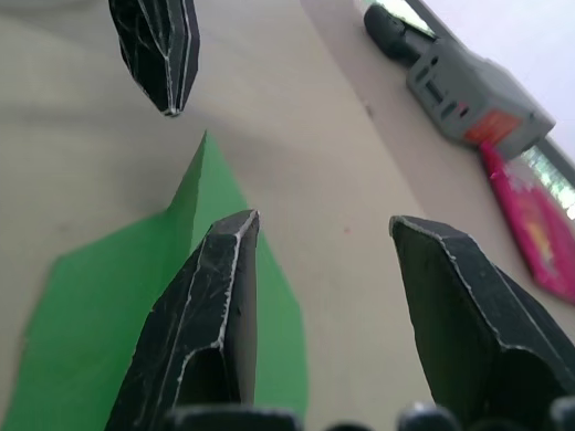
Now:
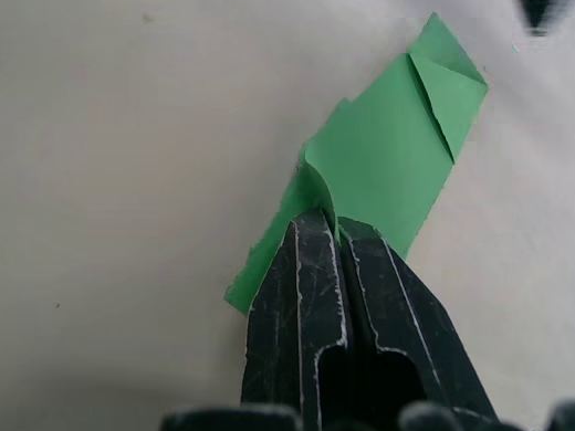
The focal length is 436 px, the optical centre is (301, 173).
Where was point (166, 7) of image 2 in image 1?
out of view
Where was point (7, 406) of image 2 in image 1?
out of view
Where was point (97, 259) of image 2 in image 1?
out of view
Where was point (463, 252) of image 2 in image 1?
hidden
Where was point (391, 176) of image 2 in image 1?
[107, 260]
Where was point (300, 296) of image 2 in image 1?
on the gripper
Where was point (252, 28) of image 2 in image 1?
out of view
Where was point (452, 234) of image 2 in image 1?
hidden
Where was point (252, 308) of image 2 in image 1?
on the gripper
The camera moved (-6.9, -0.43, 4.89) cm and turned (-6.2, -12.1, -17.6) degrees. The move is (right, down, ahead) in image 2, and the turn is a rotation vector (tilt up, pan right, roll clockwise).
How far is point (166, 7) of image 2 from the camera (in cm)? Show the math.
Same point in image 1: out of view, so can't triangulate
Depth ≈ 12.0 cm
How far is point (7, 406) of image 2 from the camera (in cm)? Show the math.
Same point in image 1: out of view, so can't triangulate
Depth ≈ 6.9 cm
